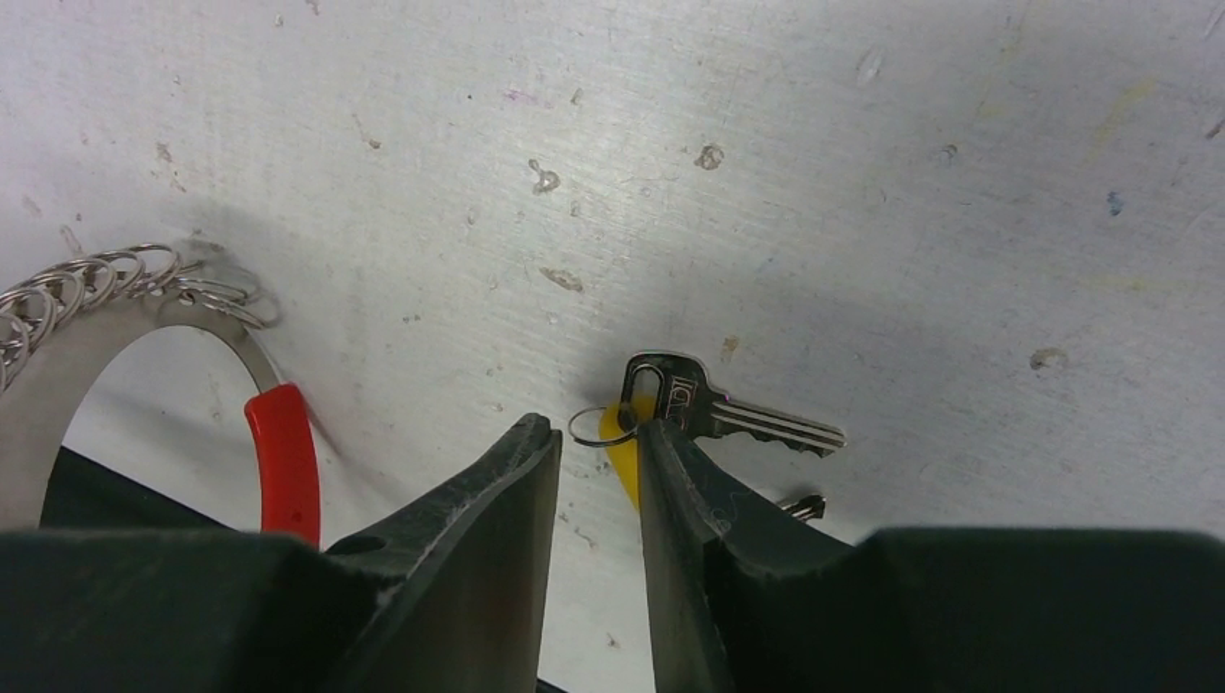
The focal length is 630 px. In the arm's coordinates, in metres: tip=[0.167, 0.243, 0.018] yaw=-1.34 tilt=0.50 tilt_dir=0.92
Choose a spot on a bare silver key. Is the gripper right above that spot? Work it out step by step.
Bare silver key: pixel (712, 417)
Going straight down, the gripper lands at: (612, 394)
Gap right in the image ≈ 0.026 m
Gap up in the image ≈ 0.000 m
Image right, in the arm's axes = (cos(yaw), sin(yaw)) = (cos(-1.34), sin(-1.34)) = (0.229, -0.973)
Image up, in the arm's axes = (-sin(yaw), cos(yaw)) = (0.973, 0.229)
Move = gap right × image right + gap up × image up = 0.026 × (0.229, -0.973) + 0.000 × (0.973, 0.229) = (0.006, -0.025) m
Goal = tip + move = (0.167, 0.243) + (0.006, -0.025) = (0.173, 0.218) m
Length of the move = √(0.006² + (-0.025)²) = 0.026 m
Lined up (within 0.02 m)? 0.026 ≥ 0.02, so no
